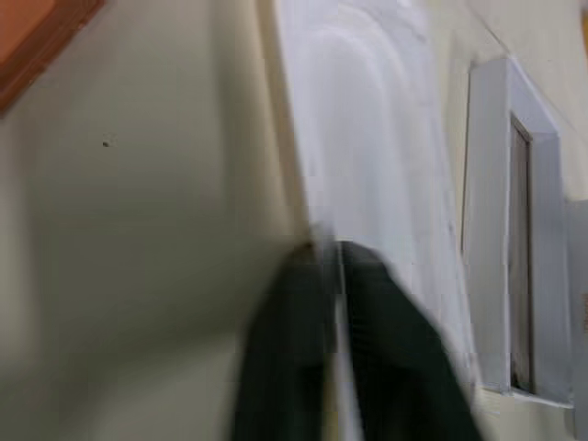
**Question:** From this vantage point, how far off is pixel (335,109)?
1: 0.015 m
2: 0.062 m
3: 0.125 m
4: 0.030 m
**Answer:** 3: 0.125 m

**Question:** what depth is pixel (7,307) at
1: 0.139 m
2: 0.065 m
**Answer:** 2: 0.065 m

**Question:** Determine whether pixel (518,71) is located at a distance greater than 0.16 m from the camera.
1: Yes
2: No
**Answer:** 1: Yes

